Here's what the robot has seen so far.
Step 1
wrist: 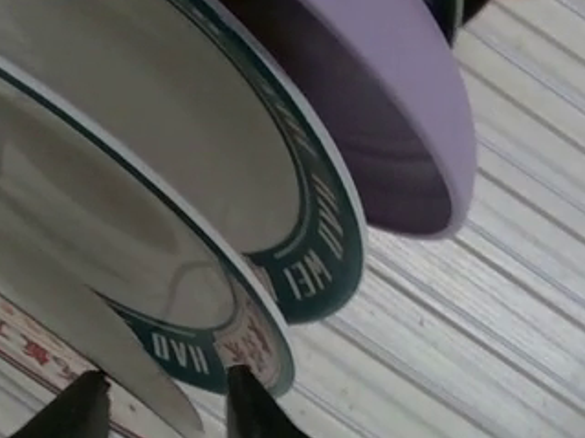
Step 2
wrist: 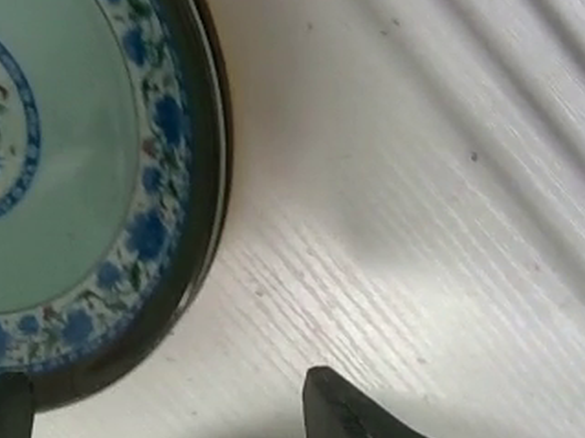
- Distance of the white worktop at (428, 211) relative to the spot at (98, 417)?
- 11.4 cm.
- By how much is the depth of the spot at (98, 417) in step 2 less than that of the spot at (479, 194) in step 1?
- 10.8 cm.
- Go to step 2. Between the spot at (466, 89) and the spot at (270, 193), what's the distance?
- 4.9 cm.
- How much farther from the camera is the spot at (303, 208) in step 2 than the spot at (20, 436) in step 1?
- 7.8 cm.
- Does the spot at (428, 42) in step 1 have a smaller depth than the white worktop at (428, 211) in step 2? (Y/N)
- Y.
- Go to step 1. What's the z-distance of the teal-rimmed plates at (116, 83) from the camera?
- 20.3 cm.
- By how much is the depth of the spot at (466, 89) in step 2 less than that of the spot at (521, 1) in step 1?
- 16.1 cm.
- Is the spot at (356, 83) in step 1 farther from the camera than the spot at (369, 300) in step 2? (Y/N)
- N.
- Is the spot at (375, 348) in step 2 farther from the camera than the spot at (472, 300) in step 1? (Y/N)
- N.
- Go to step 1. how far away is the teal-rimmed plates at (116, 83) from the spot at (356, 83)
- 8.0 cm.
